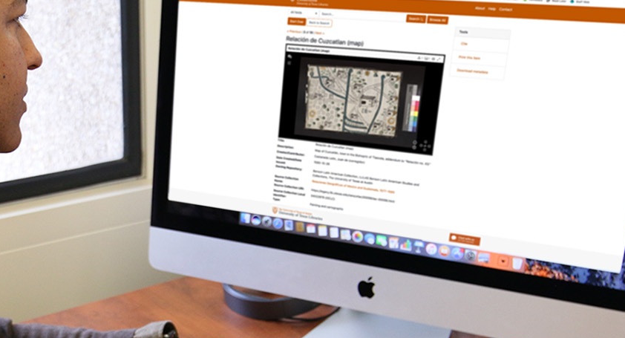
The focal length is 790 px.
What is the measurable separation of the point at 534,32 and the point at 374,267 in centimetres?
35

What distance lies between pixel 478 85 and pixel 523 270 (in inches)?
9.1

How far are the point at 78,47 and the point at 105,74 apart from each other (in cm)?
9

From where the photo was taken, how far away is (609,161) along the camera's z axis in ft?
3.14

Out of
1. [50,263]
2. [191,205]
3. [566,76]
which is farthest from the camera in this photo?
[50,263]

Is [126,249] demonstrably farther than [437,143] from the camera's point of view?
Yes

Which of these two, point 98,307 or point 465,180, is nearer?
point 465,180

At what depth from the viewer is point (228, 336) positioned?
117cm

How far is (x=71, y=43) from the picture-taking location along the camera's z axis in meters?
1.51

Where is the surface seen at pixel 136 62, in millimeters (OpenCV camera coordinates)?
(-364, -220, 1609)

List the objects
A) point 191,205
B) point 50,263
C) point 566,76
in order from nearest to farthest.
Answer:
point 566,76 → point 191,205 → point 50,263

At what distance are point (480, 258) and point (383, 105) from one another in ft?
0.73

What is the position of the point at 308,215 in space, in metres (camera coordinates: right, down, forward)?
(-0.01, 0.06, 1.08)

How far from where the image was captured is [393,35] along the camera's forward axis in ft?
3.33

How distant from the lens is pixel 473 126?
1.00m

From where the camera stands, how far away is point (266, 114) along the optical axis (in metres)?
1.08

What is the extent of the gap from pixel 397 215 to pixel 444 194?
0.07 meters

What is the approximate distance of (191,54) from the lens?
1.11m

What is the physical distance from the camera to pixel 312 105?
41.5 inches

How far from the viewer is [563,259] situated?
3.23 ft

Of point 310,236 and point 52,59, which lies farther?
point 52,59

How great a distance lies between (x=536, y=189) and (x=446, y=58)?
0.62ft

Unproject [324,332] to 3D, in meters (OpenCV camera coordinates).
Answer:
(0.02, 0.24, 1.19)
